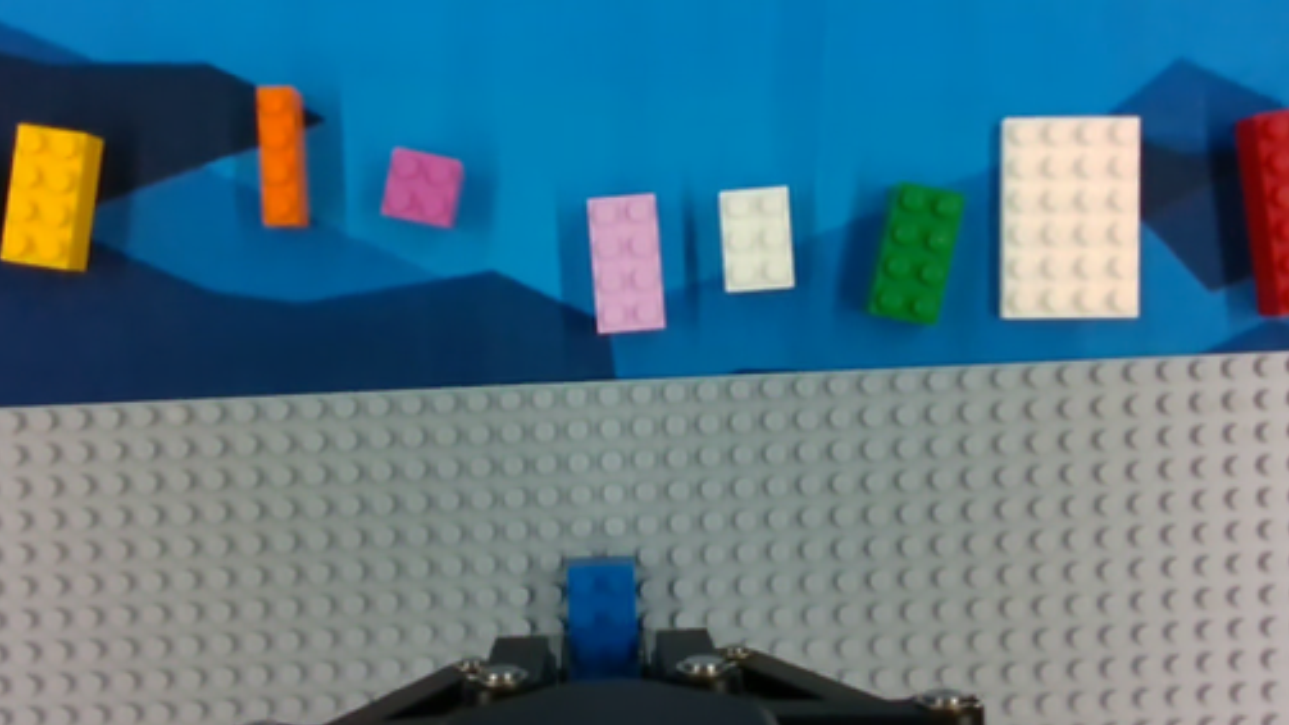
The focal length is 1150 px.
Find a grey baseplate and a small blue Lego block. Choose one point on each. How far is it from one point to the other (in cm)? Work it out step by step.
Grey baseplate: pixel (1067, 562), depth ≈ 28.5 cm
Small blue Lego block: pixel (603, 603), depth ≈ 26.7 cm
Difference in the image plane ≈ 11.4 cm
Depth difference = 28.5 - 26.7 = 1.8 cm
Straight-line distance = √(difference in the image plane² + depth difference²) = √(11.4² + 1.8²) = 11.5 cm
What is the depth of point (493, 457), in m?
0.28
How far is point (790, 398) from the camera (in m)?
0.28
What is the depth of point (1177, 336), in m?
0.28
